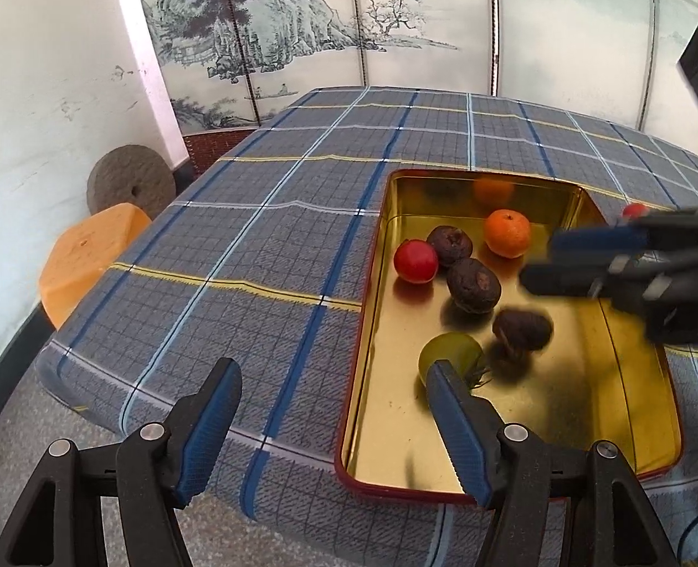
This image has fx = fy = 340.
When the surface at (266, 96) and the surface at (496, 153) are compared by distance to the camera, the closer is the surface at (496, 153).
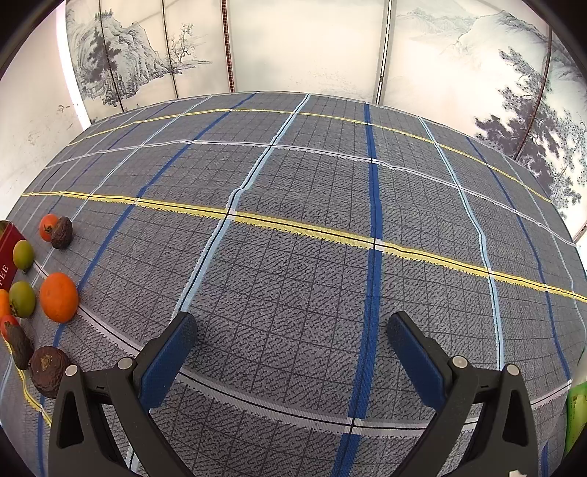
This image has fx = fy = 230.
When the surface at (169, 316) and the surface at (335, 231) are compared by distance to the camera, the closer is the surface at (169, 316).
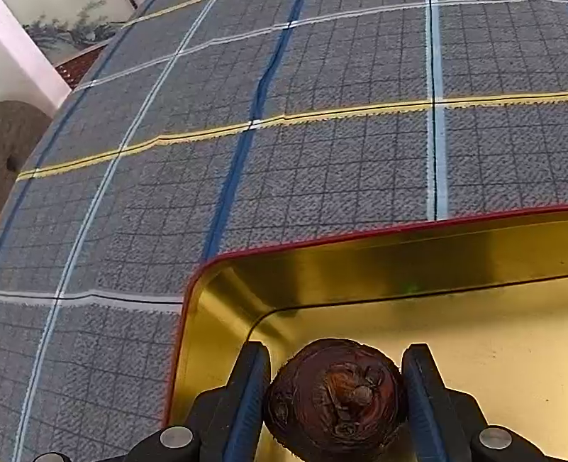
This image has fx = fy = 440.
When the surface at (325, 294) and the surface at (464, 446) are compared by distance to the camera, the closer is the surface at (464, 446).
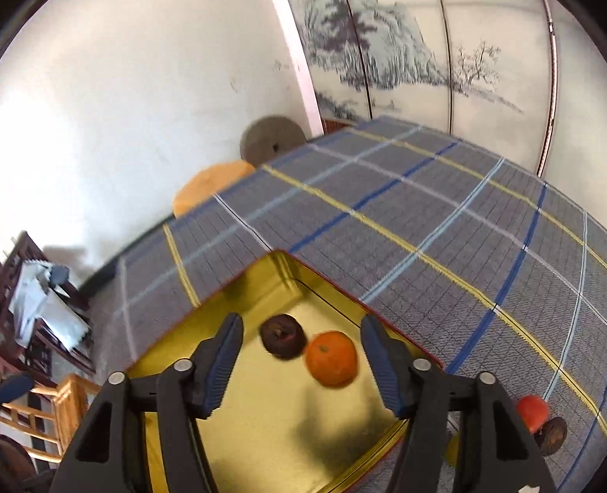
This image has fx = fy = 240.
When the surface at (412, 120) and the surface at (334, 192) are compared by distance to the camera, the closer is the surface at (334, 192).
